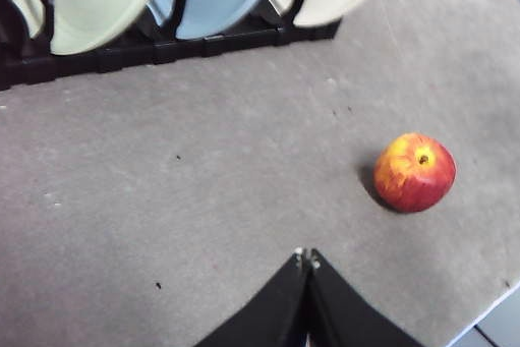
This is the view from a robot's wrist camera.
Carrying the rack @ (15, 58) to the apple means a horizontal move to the right in the frame.
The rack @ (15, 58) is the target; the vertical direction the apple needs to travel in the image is up.
